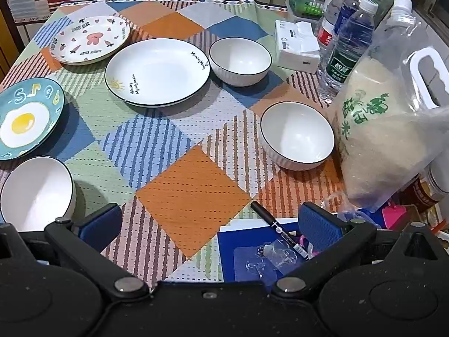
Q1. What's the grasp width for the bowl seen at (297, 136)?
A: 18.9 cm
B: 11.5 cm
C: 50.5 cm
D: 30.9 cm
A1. B: 11.5 cm

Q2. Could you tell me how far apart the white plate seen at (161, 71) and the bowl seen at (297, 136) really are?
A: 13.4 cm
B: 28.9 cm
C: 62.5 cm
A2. B: 28.9 cm

